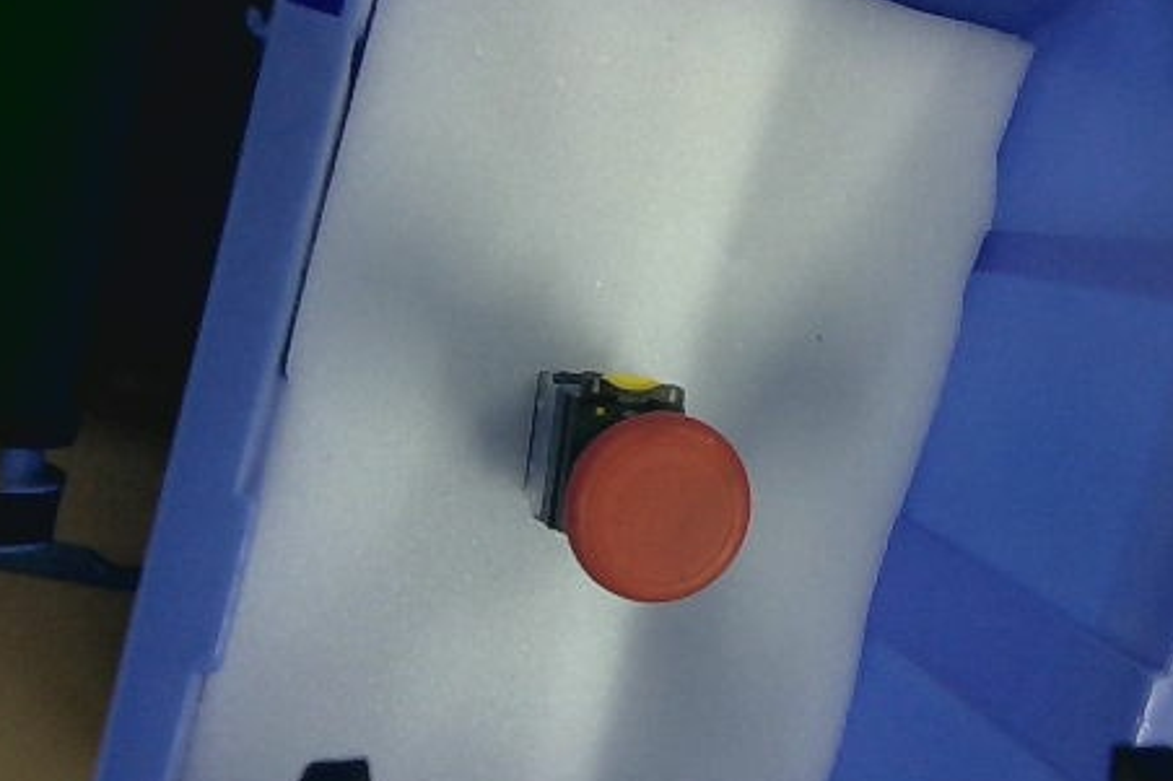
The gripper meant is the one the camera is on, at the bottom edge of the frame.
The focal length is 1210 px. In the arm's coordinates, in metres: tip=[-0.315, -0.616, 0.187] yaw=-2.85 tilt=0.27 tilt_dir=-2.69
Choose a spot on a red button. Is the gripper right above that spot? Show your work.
Red button: pixel (657, 504)
Spot straight below the gripper: (533, 527)
Gap right in the image ≈ 0.012 m
Gap up in the image ≈ 0.020 m
Image right, in the arm's axes = (cos(yaw), sin(yaw)) = (cos(-2.85), sin(-2.85)) = (-0.958, -0.287)
Image up, in the arm's axes = (-sin(yaw), cos(yaw)) = (0.287, -0.958)
Move = gap right × image right + gap up × image up = 0.012 × (-0.958, -0.287) + 0.020 × (0.287, -0.958) = (-0.006, -0.023) m
Goal = tip + move = (-0.315, -0.616) + (-0.006, -0.023) = (-0.321, -0.639) m
Length of the move = √((-0.006)² + (-0.023)²) = 0.024 m
Lined up (within 0.02 m)? 0.024 ≥ 0.02, so no
